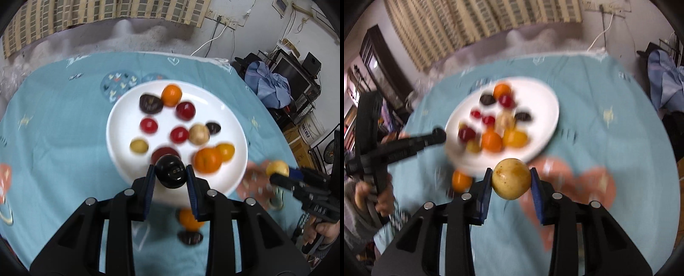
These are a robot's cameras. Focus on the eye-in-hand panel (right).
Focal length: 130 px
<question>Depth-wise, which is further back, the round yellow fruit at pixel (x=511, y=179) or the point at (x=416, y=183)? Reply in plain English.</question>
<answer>Looking at the round yellow fruit at pixel (x=511, y=179) and the point at (x=416, y=183), the one further back is the point at (x=416, y=183).</answer>
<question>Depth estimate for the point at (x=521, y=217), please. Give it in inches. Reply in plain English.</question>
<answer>The estimated depth of the point at (x=521, y=217) from the camera is 6.4in.</answer>
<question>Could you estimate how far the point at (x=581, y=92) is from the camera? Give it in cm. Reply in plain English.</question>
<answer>Seen from the camera, the point at (x=581, y=92) lies at a depth of 25.2cm.</answer>
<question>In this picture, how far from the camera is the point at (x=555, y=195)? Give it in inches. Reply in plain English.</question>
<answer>The depth of the point at (x=555, y=195) is 2.9in.</answer>
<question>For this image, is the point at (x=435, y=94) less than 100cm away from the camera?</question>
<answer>yes</answer>
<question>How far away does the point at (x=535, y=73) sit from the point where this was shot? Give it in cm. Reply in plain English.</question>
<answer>The z-distance from the camera to the point at (x=535, y=73) is 35.2cm.</answer>
